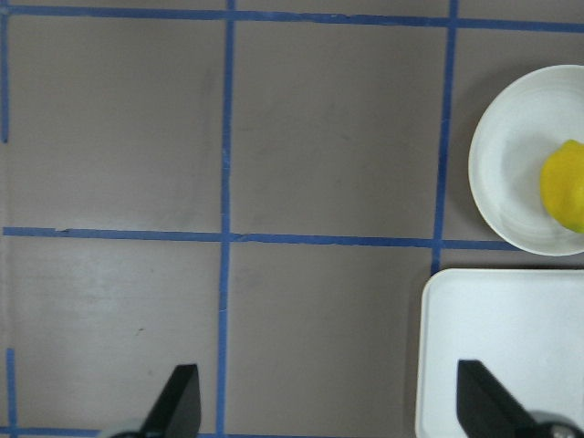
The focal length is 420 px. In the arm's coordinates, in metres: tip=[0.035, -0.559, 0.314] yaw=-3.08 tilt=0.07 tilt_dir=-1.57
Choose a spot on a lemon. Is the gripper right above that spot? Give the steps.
Lemon: pixel (562, 171)
Going straight down, the gripper lands at: (304, 257)
Offset right in the picture ≈ 0.259 m
Offset up in the picture ≈ 0.088 m
Picture right, in the arm's axes = (cos(yaw), sin(yaw)) = (cos(-3.08), sin(-3.08)) = (-0.998, -0.062)
Picture up, in the arm's axes = (-sin(yaw), cos(yaw)) = (0.062, -0.998)
Move = offset right * picture right + offset up * picture up = 0.259 * (-0.998, -0.062) + 0.088 * (0.062, -0.998) = (-0.253, -0.104) m
New position = tip + move = (0.035, -0.559) + (-0.253, -0.104) = (-0.218, -0.663) m
Length of the move = sqrt((-0.253)^2 + (-0.104)^2) = 0.274 m
Lined up (within 0.02 m)? 0.274 >= 0.02, so no
